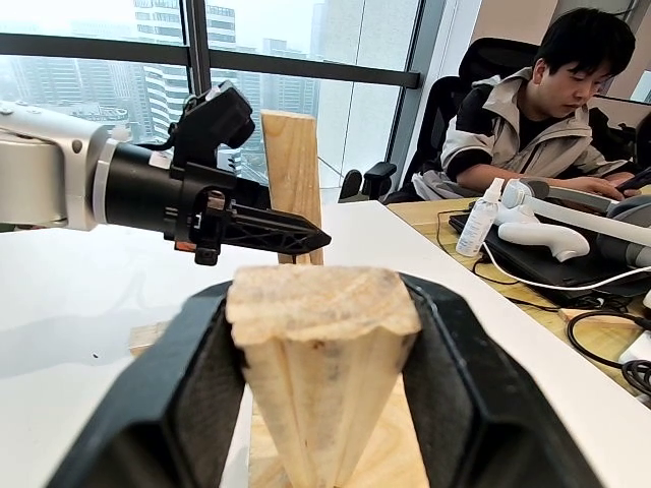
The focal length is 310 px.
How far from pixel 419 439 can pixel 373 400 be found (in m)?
0.016

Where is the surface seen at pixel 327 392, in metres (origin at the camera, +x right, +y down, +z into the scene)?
(0.000, 0.033, 0.078)

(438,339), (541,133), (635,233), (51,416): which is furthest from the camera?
(541,133)

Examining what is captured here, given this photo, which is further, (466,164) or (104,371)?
(466,164)

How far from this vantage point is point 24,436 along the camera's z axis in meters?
0.230

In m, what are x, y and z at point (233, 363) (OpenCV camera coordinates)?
(-0.022, 0.024, 0.073)

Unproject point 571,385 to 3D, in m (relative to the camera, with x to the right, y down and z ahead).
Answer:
(0.252, 0.126, 0.315)

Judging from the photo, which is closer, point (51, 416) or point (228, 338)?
point (228, 338)

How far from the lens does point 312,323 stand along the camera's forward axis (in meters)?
0.068

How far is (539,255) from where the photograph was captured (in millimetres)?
502

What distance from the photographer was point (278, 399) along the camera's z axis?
81mm

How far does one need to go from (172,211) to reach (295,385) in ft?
0.480

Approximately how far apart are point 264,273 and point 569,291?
50.8 cm

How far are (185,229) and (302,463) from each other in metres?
0.141

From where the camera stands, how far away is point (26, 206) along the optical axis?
16.0 cm

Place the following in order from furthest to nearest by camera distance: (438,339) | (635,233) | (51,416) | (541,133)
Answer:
(541,133) > (635,233) > (51,416) > (438,339)

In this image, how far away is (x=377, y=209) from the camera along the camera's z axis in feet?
2.084

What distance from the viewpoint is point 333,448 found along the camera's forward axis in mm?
99

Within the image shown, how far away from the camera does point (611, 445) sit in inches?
10.44

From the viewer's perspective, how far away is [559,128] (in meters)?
0.908

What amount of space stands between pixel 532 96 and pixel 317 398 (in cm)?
113.2

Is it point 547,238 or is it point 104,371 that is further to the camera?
point 547,238

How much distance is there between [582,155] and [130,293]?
3.994 feet
